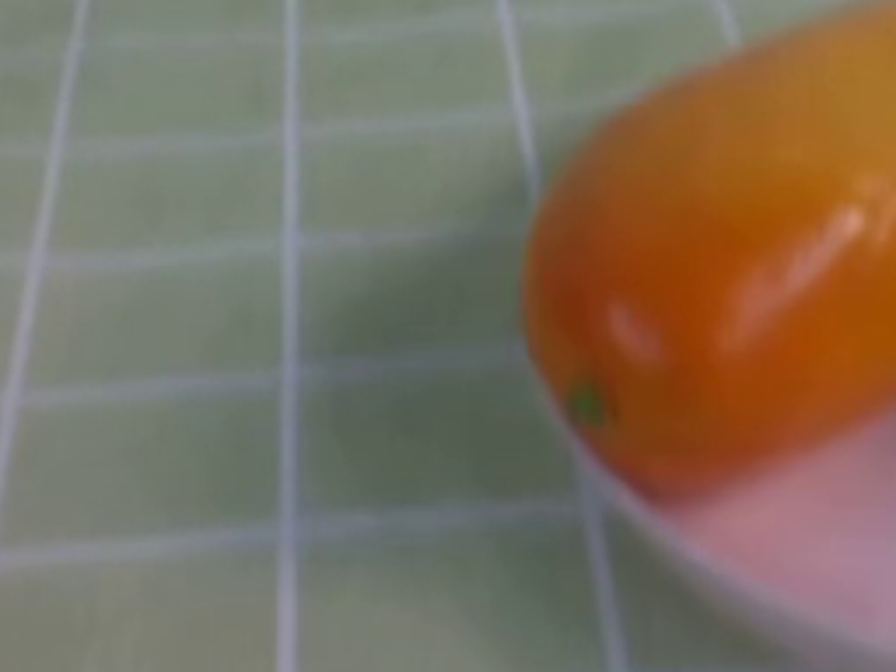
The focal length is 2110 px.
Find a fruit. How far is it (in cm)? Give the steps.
Position in the image: (799, 222)
Edge pixels: (722, 60), (891, 398)
Apparent size = sqrt((891 - 722)**2 + (398 - 60)**2) = 378 px
True size ~ 6.0 cm
Depth = focal length * true size / apparent size = 2110 * 6.0 / 378 = 33.5 cm
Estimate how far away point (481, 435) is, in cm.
35.5
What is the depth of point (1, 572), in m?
0.335
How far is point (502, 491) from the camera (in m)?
0.342
